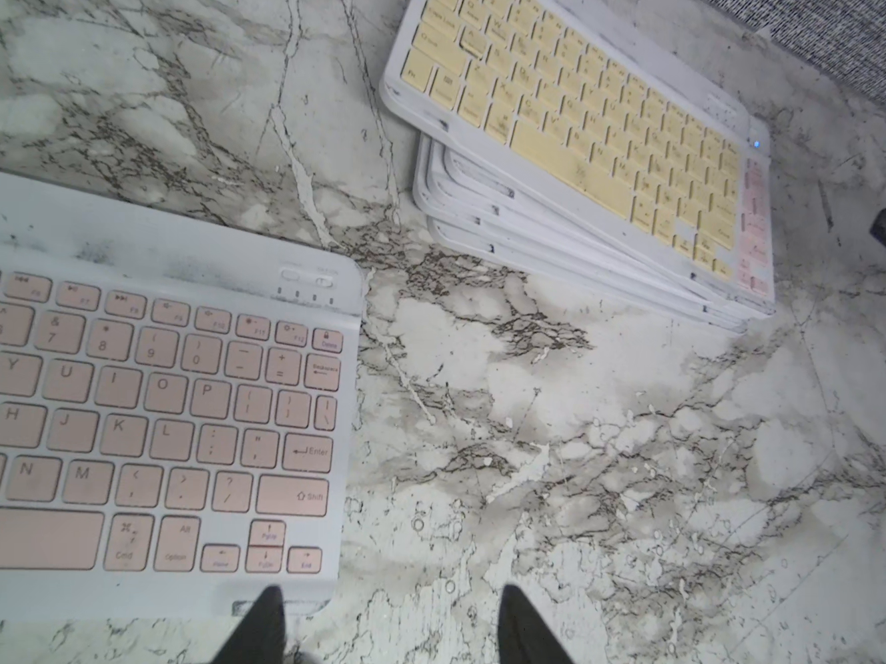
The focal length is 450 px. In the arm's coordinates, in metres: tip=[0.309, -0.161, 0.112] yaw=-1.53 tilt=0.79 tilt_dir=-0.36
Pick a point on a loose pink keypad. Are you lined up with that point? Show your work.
Loose pink keypad: at (6, 397)
Going straight down, the gripper lands at: (297, 540)
Offset right in the image ≈ -0.106 m
Offset up in the image ≈ 0.050 m
Image right, in the arm's axes = (cos(yaw), sin(yaw)) = (cos(-1.53), sin(-1.53)) = (0.041, -0.999)
Image up, in the arm's axes = (-sin(yaw), cos(yaw)) = (0.999, 0.041)
Move = offset right × image right + offset up × image up = -0.106 × (0.041, -0.999) + 0.050 × (0.999, 0.041) = (0.046, 0.108) m
New position = tip + move = (0.309, -0.161) + (0.046, 0.108) = (0.355, -0.053) m
Length of the move = √(0.046² + 0.108²) = 0.117 m
Lined up (within 0.02 m)? 0.117 ≥ 0.02, so no
